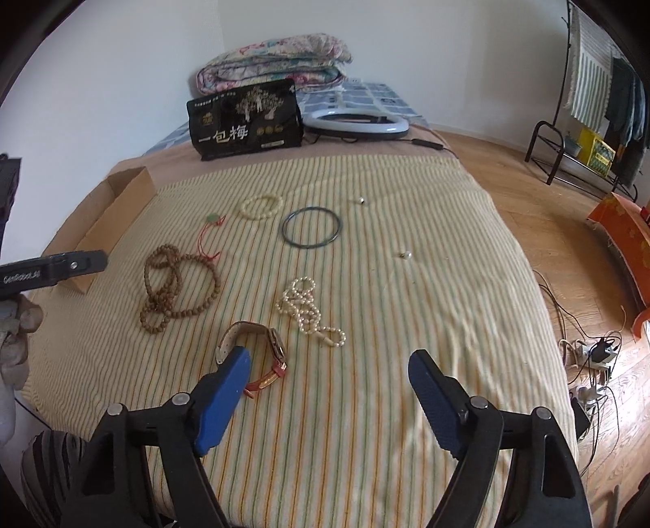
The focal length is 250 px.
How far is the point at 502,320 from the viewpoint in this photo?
8.06 inches

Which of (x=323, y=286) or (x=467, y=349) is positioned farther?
(x=323, y=286)

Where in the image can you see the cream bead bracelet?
(262, 206)

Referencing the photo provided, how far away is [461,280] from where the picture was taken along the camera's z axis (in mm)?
237

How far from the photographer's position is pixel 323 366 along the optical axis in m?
0.192

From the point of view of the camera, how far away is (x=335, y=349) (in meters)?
0.201

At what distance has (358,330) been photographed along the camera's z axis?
210 mm

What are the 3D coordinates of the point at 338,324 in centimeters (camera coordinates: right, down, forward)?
(1.0, 3.7, 21.4)

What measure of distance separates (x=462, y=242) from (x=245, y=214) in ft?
0.904

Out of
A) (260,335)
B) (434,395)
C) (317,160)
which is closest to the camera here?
(434,395)

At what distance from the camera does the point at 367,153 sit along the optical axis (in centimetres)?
41.8

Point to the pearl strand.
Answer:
(309, 311)

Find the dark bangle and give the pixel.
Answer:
(311, 228)

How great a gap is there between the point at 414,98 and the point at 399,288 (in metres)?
1.685

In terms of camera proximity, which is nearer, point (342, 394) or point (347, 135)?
point (342, 394)

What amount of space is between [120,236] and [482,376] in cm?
52.9

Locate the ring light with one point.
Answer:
(356, 122)

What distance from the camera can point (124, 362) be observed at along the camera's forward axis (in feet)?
0.625

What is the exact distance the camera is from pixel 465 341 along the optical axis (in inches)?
7.62

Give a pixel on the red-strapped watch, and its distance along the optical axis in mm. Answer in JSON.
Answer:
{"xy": [260, 349], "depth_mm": 204}

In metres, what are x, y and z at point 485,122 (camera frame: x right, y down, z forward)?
(1.162, -1.172, 1.277)

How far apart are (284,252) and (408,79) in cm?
165.3
